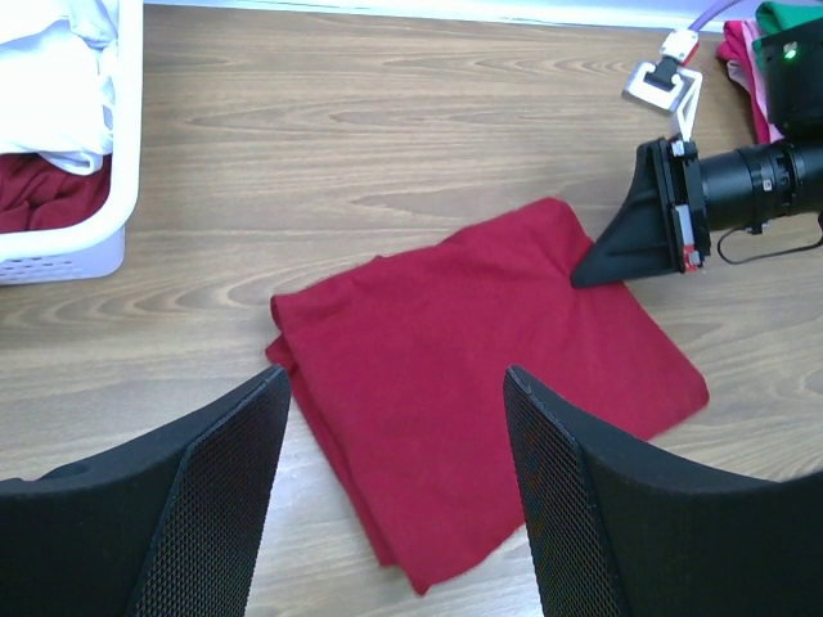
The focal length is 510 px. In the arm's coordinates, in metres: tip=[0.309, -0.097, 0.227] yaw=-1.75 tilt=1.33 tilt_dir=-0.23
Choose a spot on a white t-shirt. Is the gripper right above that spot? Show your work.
White t-shirt: pixel (52, 77)
Going straight down, the gripper lands at: (346, 477)
Error right in the picture ≈ -0.213 m
Error up in the picture ≈ 0.236 m
Picture right, in the arm's axes = (cos(yaw), sin(yaw)) = (cos(-1.75), sin(-1.75)) = (-0.178, -0.984)
Picture up, in the arm's axes = (-sin(yaw), cos(yaw)) = (0.984, -0.178)
Move = error right * picture right + error up * picture up = -0.213 * (-0.178, -0.984) + 0.236 * (0.984, -0.178) = (0.270, 0.168) m
Goal = tip + move = (0.309, -0.097) + (0.270, 0.168) = (0.579, 0.071) m
Length of the move = sqrt(0.270^2 + 0.168^2) = 0.318 m
Lined up (within 0.02 m)? 0.318 >= 0.02, so no
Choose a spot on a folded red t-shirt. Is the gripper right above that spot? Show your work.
Folded red t-shirt: pixel (489, 384)
Going straight down, the gripper lands at: (346, 477)
Error right in the picture ≈ 0.100 m
Error up in the picture ≈ 0.068 m
Picture right, in the arm's axes = (cos(yaw), sin(yaw)) = (cos(-1.75), sin(-1.75)) = (-0.178, -0.984)
Picture up, in the arm's axes = (-sin(yaw), cos(yaw)) = (0.984, -0.178)
Move = error right * picture right + error up * picture up = 0.100 * (-0.178, -0.984) + 0.068 * (0.984, -0.178) = (0.049, -0.111) m
Goal = tip + move = (0.309, -0.097) + (0.049, -0.111) = (0.358, -0.208) m
Length of the move = sqrt(0.049^2 + (-0.111)^2) = 0.121 m
Lined up (within 0.02 m)? 0.121 >= 0.02, so no
